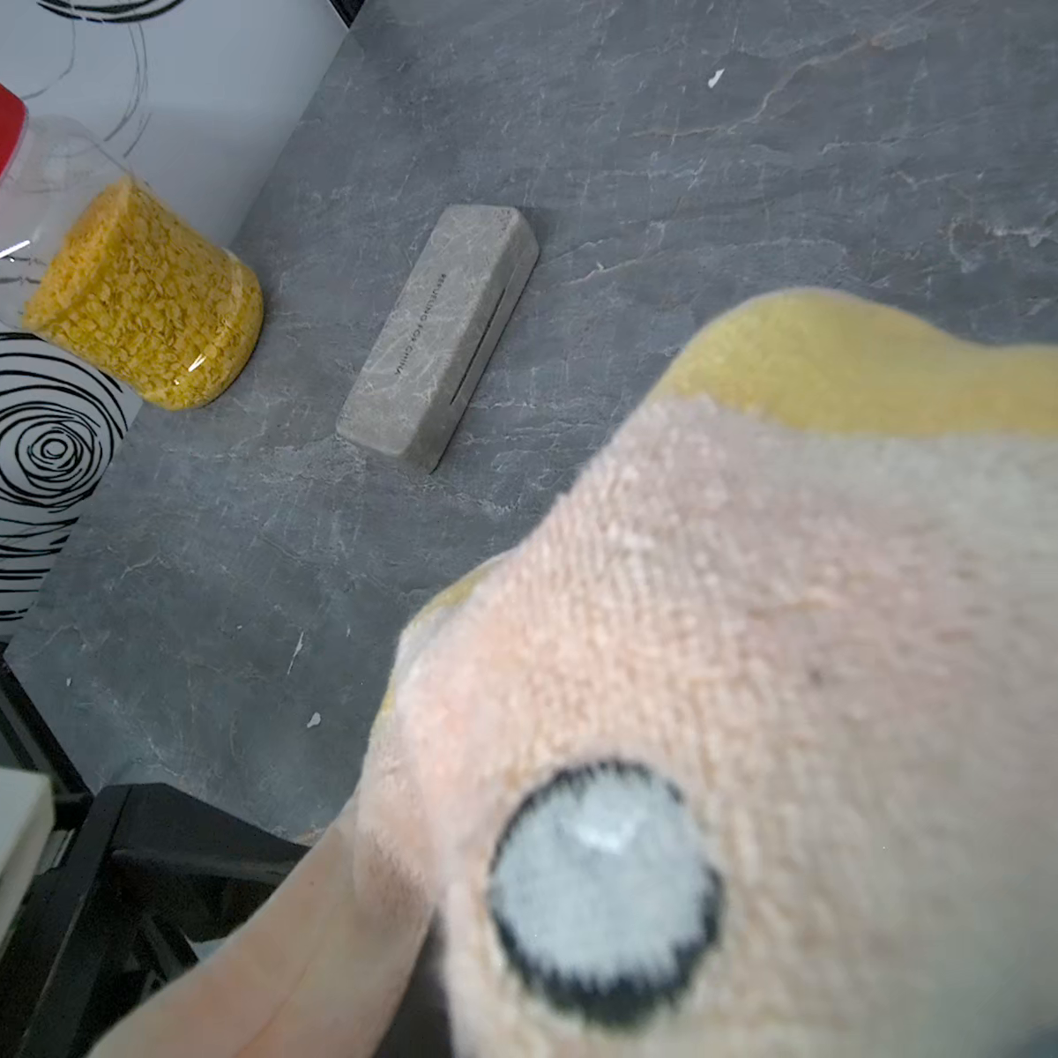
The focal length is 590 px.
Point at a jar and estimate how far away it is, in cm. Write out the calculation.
Position in the image: (54, 236)
Edges: (8, 325), (134, 177)
Size in pixels = √((134 − 8)² + (325 − 177)²) = 194 px
Actual size ≈ 12.8 cm
Distance = focal length × actual size ÷ size in pixels = 590 × 12.8 ÷ 194 = 38.9 cm
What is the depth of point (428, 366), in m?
0.349
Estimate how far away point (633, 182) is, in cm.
36.7
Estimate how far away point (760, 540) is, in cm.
6.0
